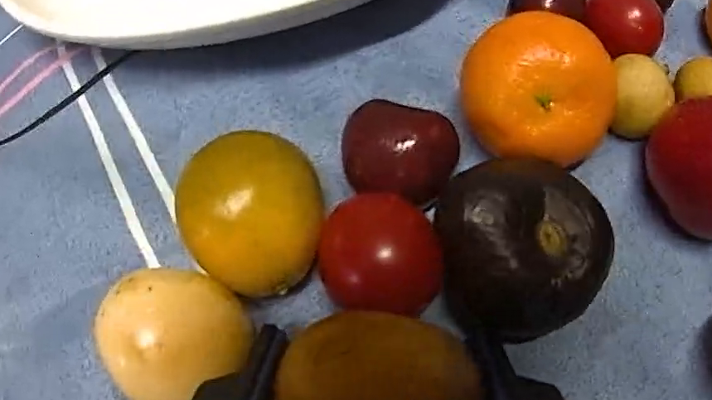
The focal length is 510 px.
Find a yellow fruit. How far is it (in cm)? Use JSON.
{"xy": [249, 206], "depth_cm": 11.3}
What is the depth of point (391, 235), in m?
0.113
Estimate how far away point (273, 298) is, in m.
0.132
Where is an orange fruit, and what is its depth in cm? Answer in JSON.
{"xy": [535, 79], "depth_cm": 12.0}
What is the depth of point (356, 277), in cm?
11.1
